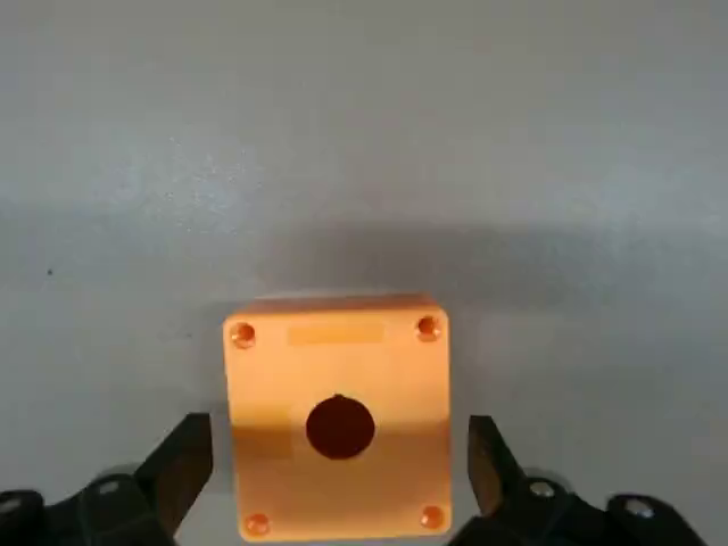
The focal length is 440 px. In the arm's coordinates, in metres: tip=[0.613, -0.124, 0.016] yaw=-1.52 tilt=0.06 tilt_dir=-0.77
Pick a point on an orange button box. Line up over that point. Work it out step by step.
Orange button box: at (338, 375)
Where the gripper would land: (342, 422)
Error right in the picture ≈ -0.001 m
Error up in the picture ≈ 0.021 m
Picture right, in the arm's axes = (cos(yaw), sin(yaw)) = (cos(-1.52), sin(-1.52)) = (0.051, -0.999)
Picture up, in the arm's axes = (-sin(yaw), cos(yaw)) = (0.999, 0.051)
Move = error right * picture right + error up * picture up = -0.001 * (0.051, -0.999) + 0.021 * (0.999, 0.051) = (0.021, 0.002) m
Target = tip + move = (0.613, -0.124) + (0.021, 0.002) = (0.634, -0.122) m
Length of the move = sqrt(0.021^2 + 0.002^2) = 0.021 m
Lined up before the move (within 0.02 m)? 0.021 >= 0.02, so no
